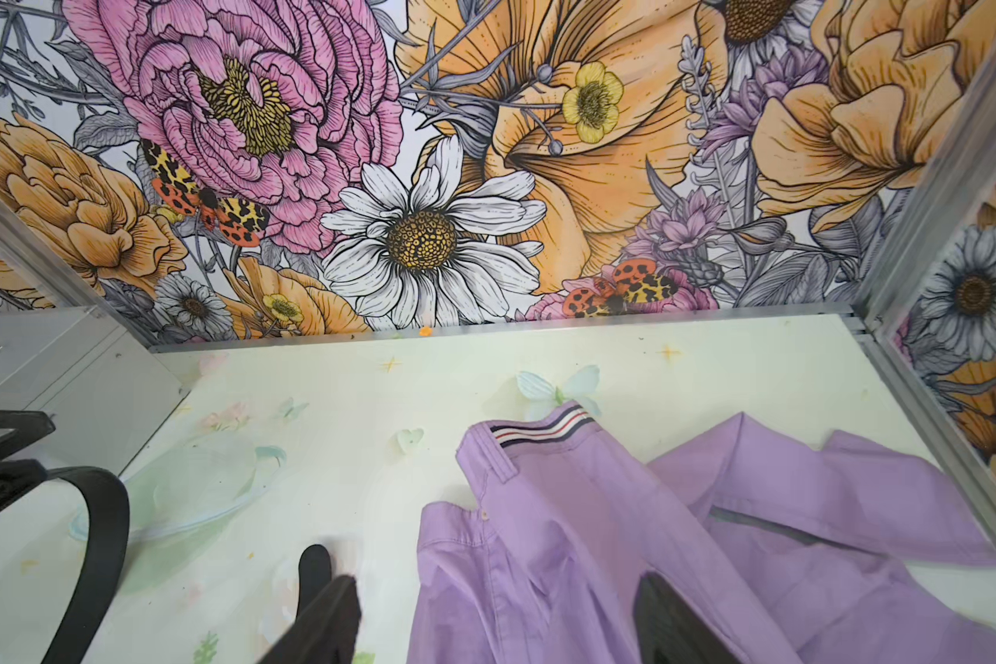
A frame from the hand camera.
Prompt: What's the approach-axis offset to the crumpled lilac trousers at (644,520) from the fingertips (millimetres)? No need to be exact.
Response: 138 mm in the pointing direction.

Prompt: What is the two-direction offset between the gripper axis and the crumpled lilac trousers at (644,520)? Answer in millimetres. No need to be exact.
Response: Move the gripper 102 mm to the right and 125 mm down.

